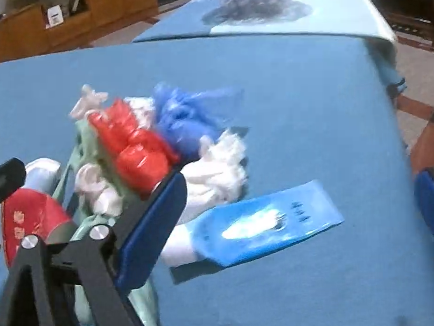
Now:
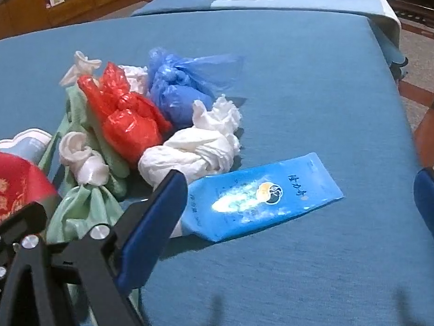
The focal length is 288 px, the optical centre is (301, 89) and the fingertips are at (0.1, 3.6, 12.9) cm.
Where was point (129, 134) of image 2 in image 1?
[141, 169]
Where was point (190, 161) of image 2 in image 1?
[200, 193]
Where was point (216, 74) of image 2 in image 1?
[219, 106]
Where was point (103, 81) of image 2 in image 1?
[112, 116]
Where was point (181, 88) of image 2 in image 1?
[188, 122]
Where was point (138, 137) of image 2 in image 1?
[150, 171]
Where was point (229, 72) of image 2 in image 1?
[231, 105]
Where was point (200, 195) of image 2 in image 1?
[210, 224]
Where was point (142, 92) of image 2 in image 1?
[150, 125]
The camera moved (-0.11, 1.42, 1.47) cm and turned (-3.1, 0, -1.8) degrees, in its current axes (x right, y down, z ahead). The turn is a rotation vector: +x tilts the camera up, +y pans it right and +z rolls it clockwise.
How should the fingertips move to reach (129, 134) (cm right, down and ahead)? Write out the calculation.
Same point in image 1: (141, 169)
Lens distortion: too large to triangulate
Depth ≈ 17.6 cm
Right of the camera ≈ -12.2 cm
Down from the camera ≈ 3.2 cm
From the fingertips = (right, down, depth) - fingertips = (-12.2, 3.2, 17.6) - (0.1, 3.6, 12.9) = (-12.3, -0.4, 4.7) cm
Between the fingers? no
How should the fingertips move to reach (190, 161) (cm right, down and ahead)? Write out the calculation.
Same point in image 1: (200, 193)
Lens distortion: too large to triangulate
Depth ≈ 17.9 cm
Right of the camera ≈ -7.4 cm
Down from the camera ≈ 4.9 cm
From the fingertips = (right, down, depth) - fingertips = (-7.4, 4.9, 17.9) - (0.1, 3.6, 12.9) = (-7.5, 1.3, 5.0) cm
Between the fingers? no
